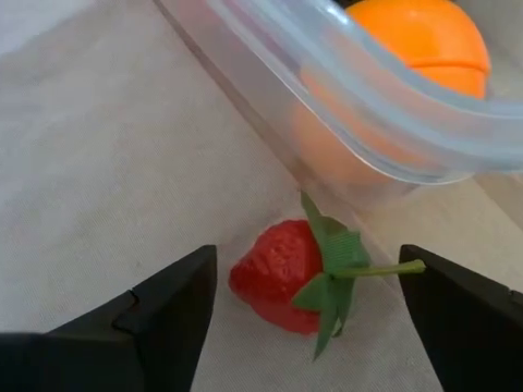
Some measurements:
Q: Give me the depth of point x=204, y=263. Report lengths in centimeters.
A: 9.1 centimeters
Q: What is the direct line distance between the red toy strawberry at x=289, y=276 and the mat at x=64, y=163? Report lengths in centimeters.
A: 9.7 centimeters
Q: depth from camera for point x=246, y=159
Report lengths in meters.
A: 0.133 meters
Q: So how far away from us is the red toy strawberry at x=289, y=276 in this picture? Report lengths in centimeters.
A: 9.7 centimeters
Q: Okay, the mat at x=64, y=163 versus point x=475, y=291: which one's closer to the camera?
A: point x=475, y=291
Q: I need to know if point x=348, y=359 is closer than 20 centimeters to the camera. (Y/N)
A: Y
